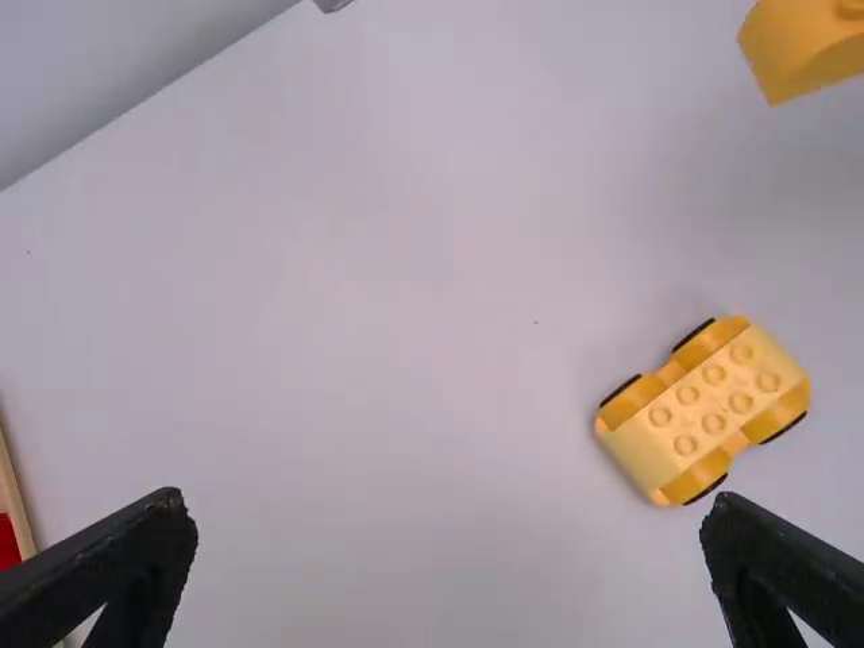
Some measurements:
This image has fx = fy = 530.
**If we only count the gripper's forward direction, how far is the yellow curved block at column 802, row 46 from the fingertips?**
Approximately 10.5 centimetres.

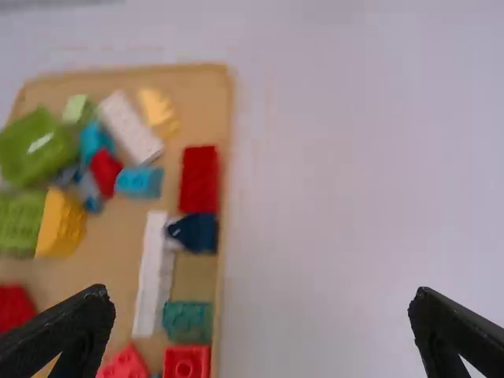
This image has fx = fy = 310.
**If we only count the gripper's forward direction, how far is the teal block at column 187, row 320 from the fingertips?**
Approximately 9.9 centimetres.

